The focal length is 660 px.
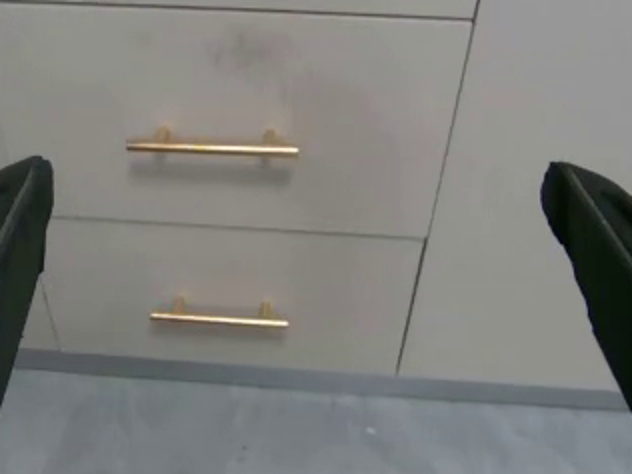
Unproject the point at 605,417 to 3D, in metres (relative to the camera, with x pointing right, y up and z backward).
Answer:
(0.387, -0.243, -0.939)

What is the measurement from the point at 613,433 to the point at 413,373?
0.319 meters

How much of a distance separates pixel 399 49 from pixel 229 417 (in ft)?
1.805

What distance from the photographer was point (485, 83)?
0.547 meters

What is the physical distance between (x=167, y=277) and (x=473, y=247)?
0.319 m

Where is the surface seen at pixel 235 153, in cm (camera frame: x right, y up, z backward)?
(-7.3, 7.3, -56.7)

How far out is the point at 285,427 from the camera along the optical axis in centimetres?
87.0

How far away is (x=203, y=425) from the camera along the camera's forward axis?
0.861 meters

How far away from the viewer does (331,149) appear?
59.0 cm

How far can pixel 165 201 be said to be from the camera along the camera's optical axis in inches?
24.86

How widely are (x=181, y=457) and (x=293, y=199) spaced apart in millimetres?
402

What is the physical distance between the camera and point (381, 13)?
1.665 feet

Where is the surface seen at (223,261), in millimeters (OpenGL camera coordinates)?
(-99, -26, -682)

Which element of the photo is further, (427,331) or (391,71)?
(427,331)

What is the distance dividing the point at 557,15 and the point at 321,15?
18.1 centimetres

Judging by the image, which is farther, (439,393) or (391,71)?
(439,393)

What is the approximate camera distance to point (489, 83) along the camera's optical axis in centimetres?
54.8

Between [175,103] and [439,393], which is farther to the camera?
[439,393]

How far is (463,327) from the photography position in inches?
29.10

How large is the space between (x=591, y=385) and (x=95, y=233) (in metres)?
0.586

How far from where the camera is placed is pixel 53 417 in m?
0.849
